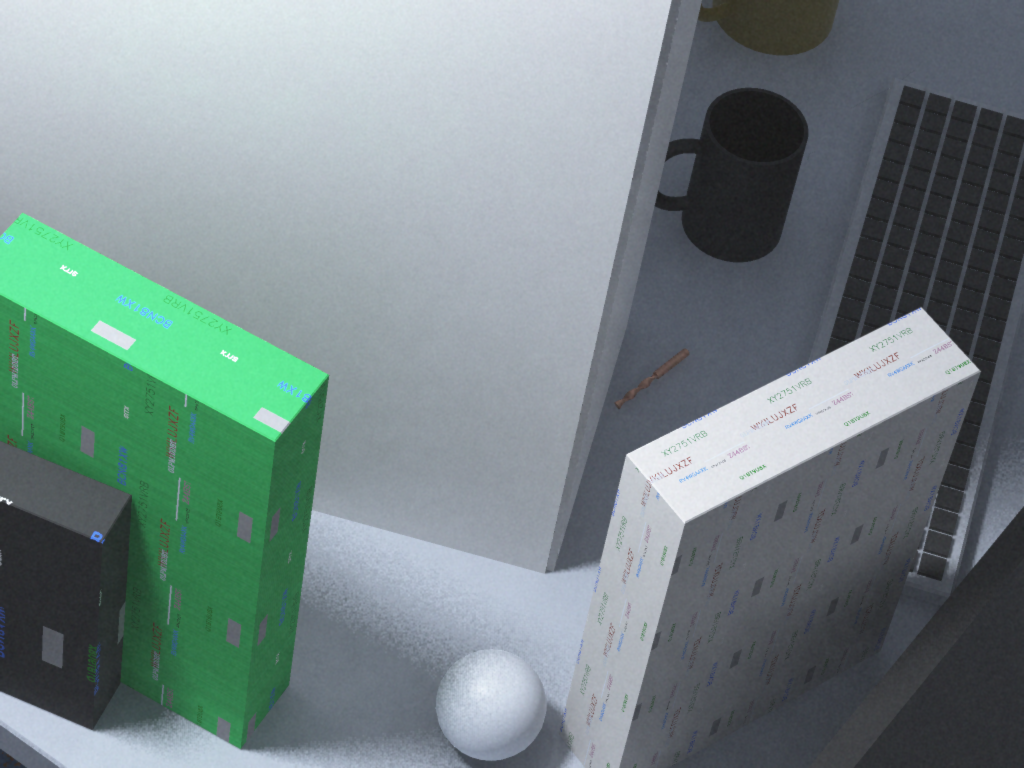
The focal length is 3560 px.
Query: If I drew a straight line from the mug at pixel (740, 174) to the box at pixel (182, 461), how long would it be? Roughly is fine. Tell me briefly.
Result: About 2 ft.
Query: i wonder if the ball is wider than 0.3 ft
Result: no
